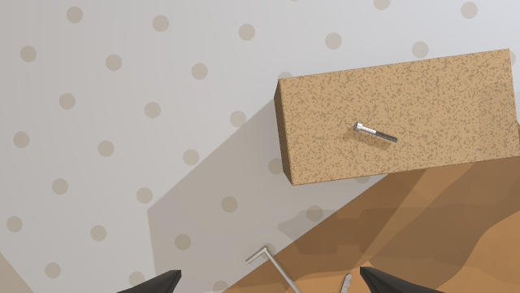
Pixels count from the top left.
left or right from the gripper to the box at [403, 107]	right
finger alignment to the bolt	right 63 millimetres, then up 80 millimetres
Cam-frame TCP up/down to face the box	up
TCP correction for the spot at [357, 116]	right 55 millimetres, then up 89 millimetres
tool tip to the hex key at [275, 264] along axis	92 millimetres
the spot at [328, 151] left or right of hand	right
Euclidean distance to the spot at [113, 73] from fingertips	218 millimetres
